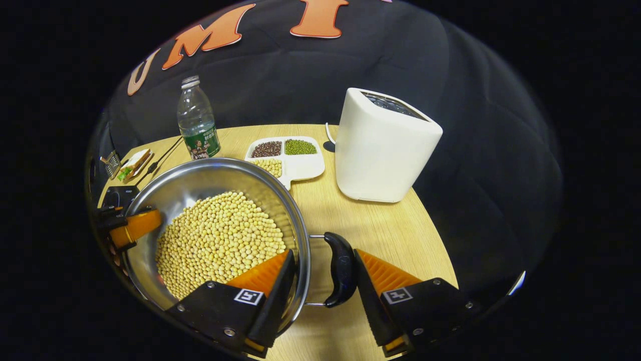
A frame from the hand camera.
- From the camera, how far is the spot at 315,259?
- It's 16.9 cm away.
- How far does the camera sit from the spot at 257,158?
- I'd say 28.9 cm.
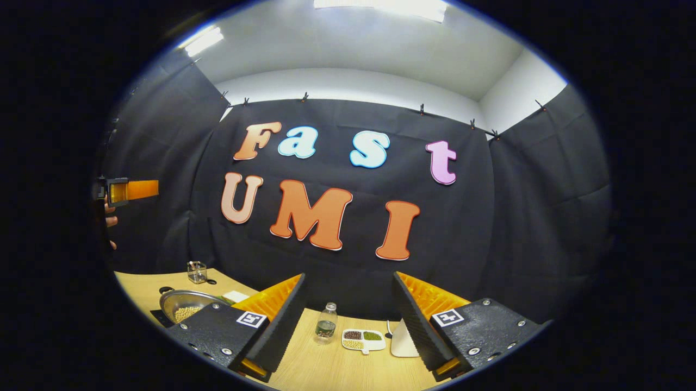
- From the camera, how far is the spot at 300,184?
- It's 79.8 cm away.
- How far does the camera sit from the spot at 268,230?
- I'd say 76.1 cm.
